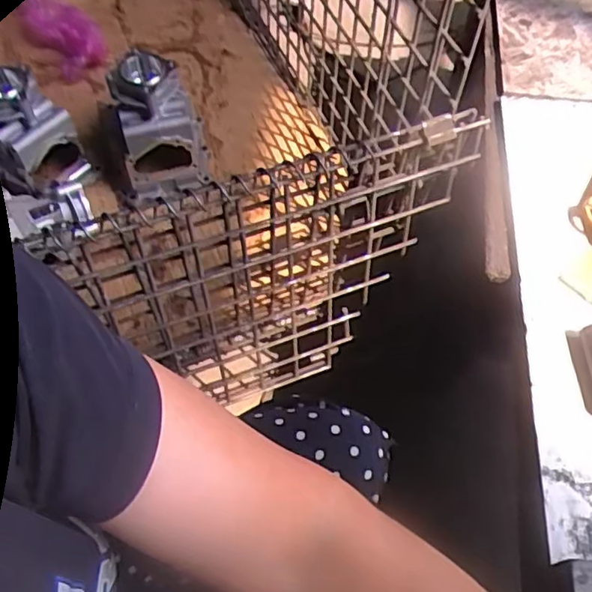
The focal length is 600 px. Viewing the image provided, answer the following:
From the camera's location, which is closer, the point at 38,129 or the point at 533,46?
the point at 533,46

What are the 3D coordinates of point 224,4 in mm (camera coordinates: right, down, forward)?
(-154, -627, 1281)

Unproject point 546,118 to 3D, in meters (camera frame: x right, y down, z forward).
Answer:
(0.310, -0.220, 0.739)

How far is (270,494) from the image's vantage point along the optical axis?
0.296 m

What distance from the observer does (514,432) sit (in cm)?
95.6

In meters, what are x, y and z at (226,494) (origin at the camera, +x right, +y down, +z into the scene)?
(-0.033, 0.094, 0.282)

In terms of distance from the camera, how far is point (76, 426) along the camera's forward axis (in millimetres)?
233

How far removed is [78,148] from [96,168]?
0.045 meters

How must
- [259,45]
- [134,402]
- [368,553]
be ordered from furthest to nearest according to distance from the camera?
[259,45]
[368,553]
[134,402]

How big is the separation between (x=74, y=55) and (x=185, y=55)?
216mm

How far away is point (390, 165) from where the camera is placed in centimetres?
68.9

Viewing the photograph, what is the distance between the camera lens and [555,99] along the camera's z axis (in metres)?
0.748

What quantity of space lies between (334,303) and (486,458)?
39.8 centimetres

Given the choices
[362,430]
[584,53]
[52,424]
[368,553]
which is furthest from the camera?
[584,53]

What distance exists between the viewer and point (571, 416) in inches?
20.42

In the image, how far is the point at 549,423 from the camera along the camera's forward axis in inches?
20.22

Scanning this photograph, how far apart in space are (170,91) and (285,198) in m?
0.432

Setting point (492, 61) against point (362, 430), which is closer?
point (362, 430)

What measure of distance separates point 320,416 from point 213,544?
264 millimetres

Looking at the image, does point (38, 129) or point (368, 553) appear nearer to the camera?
point (368, 553)

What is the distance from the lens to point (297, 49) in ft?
3.736

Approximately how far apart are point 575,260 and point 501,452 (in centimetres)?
45.4

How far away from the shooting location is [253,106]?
3.729ft
